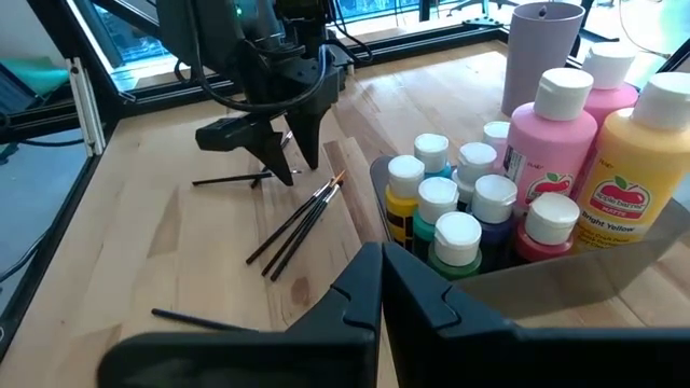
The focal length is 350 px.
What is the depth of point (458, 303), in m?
0.07
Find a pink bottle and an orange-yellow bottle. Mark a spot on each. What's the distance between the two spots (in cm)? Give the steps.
Pink bottle: pixel (552, 133), depth ~ 21.3 cm
Orange-yellow bottle: pixel (638, 168), depth ~ 20.3 cm
Gap in the image plane ~ 5.0 cm
Depth gap = 21.3 - 20.3 = 1.0 cm
Total distance = sqrt(gap in the image plane**2 + depth gap**2) = sqrt(5.0**2 + 1.0**2) = 5.1 cm
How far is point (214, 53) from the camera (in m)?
0.28
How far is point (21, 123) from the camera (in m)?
0.58
